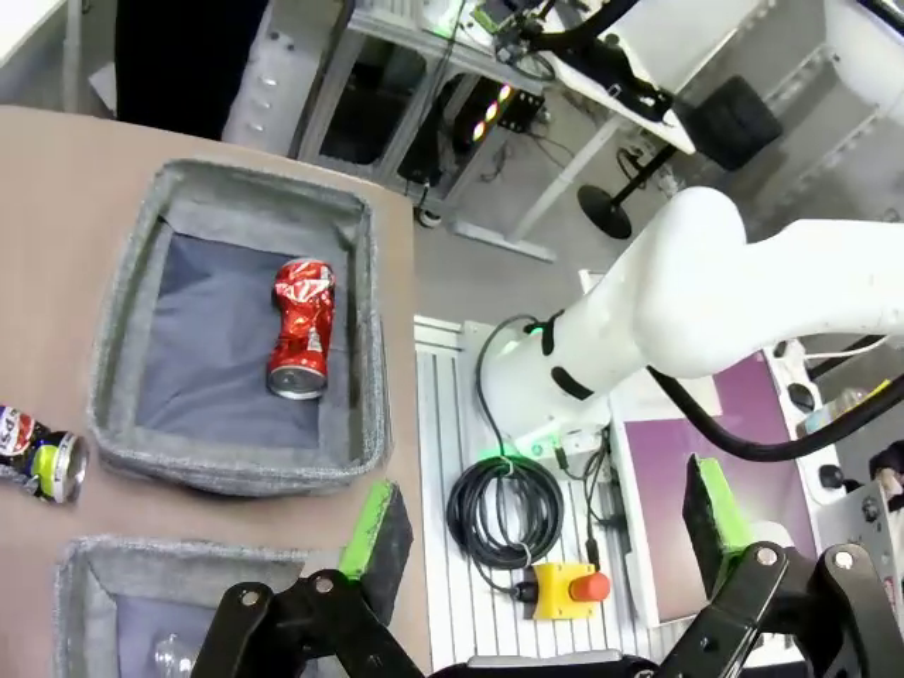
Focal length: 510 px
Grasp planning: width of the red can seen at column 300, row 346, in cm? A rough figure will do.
around 4 centimetres
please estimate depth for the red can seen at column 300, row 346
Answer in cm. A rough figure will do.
around 41 centimetres
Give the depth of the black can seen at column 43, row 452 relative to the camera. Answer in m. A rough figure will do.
around 0.27 metres
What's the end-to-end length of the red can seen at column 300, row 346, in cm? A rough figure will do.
around 13 centimetres
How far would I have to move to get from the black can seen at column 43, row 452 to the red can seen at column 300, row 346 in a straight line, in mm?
around 226 millimetres
